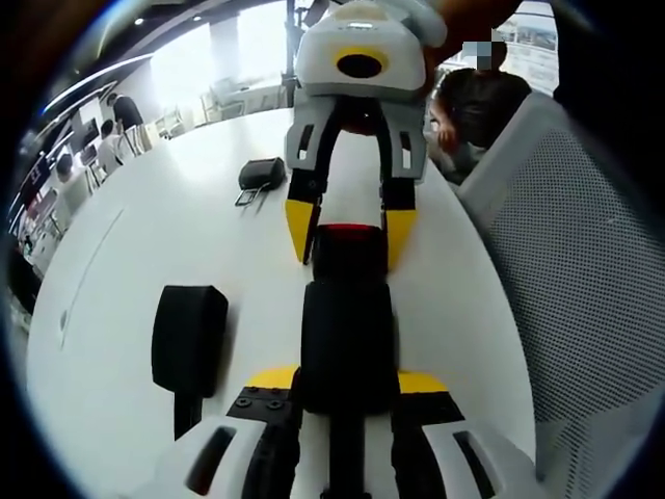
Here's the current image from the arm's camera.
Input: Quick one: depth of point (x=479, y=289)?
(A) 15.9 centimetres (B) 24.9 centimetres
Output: A
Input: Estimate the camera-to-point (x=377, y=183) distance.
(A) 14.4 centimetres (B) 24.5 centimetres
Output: B
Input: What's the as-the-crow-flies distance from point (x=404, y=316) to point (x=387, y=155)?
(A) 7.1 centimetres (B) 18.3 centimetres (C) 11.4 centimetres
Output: C
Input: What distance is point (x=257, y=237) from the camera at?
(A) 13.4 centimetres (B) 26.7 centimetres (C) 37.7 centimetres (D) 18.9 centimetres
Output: D
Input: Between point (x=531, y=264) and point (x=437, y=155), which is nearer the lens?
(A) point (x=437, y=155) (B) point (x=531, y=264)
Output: B
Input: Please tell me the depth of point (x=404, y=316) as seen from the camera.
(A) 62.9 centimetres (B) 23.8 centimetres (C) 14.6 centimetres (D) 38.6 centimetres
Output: C
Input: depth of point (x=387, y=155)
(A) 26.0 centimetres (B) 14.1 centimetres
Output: B
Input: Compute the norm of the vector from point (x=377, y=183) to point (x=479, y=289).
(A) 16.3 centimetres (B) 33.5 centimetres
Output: A
